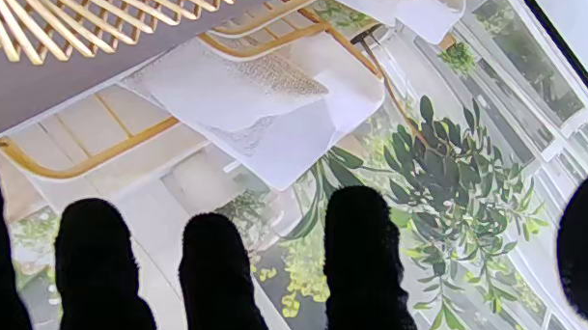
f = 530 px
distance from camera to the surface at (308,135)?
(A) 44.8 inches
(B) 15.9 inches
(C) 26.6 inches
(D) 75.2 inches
(C)
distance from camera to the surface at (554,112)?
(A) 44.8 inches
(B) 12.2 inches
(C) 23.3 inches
(A)
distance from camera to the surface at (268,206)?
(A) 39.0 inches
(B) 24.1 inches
(B)
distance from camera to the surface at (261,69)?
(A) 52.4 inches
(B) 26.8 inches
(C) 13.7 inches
(B)
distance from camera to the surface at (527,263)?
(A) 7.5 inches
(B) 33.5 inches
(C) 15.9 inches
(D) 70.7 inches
(B)
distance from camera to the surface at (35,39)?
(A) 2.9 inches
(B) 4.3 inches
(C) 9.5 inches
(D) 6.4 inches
(C)
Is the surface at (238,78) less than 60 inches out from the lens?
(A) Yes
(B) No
(A)
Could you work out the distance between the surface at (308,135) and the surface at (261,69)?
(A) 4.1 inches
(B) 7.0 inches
(A)
